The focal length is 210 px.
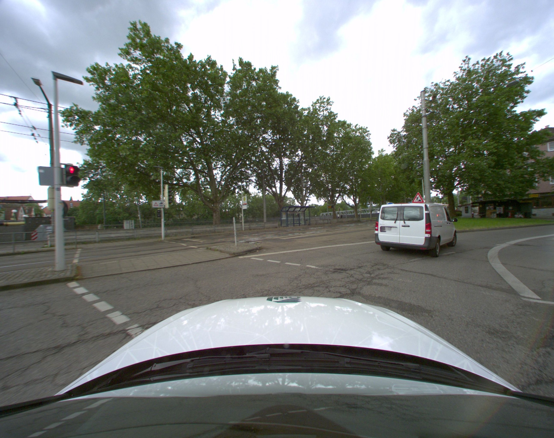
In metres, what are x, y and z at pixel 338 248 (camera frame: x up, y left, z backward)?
(-1.26, -2.44, -8.71)

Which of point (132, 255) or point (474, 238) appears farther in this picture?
point (474, 238)

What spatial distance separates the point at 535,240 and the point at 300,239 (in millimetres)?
11727

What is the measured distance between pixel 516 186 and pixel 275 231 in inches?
1119

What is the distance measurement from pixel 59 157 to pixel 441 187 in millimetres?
32554

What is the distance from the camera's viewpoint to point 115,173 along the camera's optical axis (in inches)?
699

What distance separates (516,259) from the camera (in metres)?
6.54

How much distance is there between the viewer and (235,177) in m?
27.8

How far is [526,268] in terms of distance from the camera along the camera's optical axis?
221 inches

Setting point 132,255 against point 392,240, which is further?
point 132,255

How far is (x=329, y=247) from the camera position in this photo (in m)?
9.08

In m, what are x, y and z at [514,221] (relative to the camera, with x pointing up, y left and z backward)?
(-0.37, -21.88, -19.38)

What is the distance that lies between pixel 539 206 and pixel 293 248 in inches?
2061

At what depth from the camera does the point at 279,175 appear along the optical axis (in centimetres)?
3240

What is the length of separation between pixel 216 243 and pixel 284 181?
28.3 meters

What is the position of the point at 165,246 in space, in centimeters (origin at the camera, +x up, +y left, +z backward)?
(-139, 568, -1022)

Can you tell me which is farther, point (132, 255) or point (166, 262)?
point (132, 255)

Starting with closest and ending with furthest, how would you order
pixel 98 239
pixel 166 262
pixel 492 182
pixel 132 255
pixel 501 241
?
pixel 166 262, pixel 132 255, pixel 501 241, pixel 98 239, pixel 492 182

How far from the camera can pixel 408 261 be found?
651 cm

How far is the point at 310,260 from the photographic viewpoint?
6.58 metres

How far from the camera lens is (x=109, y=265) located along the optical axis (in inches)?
242

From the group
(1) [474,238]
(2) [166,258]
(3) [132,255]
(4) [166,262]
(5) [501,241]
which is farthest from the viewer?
(1) [474,238]

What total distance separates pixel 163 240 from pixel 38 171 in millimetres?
8750
